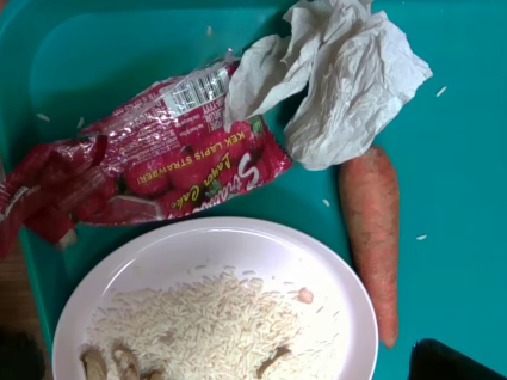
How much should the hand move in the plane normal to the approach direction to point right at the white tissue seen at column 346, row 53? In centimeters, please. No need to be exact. 4 cm right, 6 cm up
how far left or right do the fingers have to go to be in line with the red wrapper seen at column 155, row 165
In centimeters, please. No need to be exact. 3 cm left
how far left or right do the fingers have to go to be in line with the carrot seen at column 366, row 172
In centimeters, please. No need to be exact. 7 cm right
